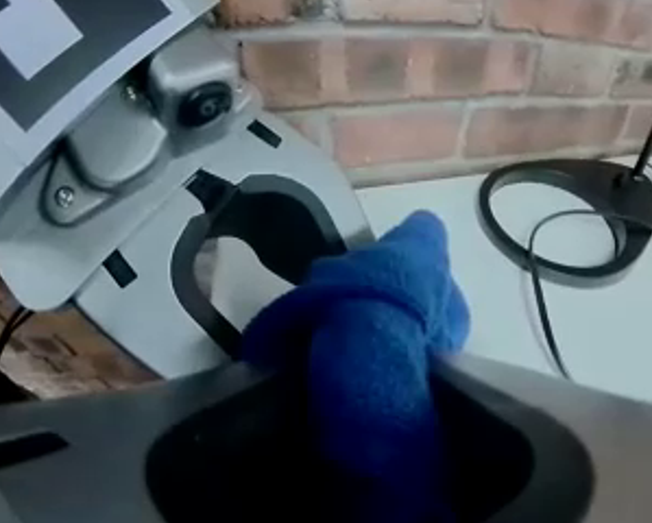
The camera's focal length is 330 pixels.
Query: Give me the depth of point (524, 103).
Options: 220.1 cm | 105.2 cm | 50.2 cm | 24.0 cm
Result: 24.0 cm
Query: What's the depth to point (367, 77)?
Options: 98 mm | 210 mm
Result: 210 mm
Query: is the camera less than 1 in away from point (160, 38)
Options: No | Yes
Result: No
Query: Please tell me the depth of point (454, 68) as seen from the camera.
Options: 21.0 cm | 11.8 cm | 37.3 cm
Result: 21.0 cm
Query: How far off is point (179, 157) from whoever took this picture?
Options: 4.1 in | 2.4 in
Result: 4.1 in
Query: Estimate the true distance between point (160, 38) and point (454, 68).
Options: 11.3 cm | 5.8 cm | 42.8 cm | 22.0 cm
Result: 22.0 cm
